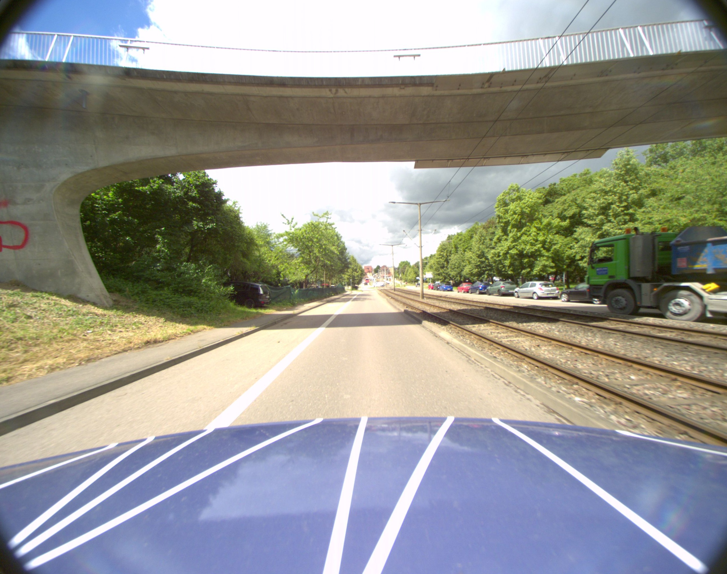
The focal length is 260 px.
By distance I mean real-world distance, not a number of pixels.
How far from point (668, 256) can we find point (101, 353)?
54.6 ft

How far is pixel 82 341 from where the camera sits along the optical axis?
21.4ft

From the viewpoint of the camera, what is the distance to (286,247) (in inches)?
1066

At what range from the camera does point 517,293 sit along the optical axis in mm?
22496

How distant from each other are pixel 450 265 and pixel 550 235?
24524mm

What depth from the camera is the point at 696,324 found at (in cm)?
766

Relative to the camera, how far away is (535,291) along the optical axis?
67.0 feet

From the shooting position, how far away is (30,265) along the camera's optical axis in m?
8.56

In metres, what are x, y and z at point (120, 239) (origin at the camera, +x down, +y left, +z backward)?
(-2.46, 11.91, -12.45)

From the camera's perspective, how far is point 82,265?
9.09m

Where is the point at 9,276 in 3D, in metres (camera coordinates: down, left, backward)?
(-0.44, 11.81, -8.49)

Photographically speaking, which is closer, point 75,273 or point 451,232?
point 75,273

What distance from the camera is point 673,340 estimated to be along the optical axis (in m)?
6.38

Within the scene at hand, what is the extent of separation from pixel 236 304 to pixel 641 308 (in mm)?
19291

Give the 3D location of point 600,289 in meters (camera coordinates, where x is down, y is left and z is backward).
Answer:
(-0.03, -9.53, -10.31)

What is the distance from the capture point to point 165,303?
11.1 meters

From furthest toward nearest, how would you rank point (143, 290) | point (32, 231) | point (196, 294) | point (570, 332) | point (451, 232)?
point (451, 232)
point (196, 294)
point (143, 290)
point (32, 231)
point (570, 332)

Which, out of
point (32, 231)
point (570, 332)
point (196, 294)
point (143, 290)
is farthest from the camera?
point (196, 294)

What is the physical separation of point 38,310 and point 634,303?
19.4 metres

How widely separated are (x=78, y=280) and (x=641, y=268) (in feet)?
64.1

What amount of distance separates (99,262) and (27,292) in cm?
375

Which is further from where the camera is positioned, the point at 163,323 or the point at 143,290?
the point at 143,290
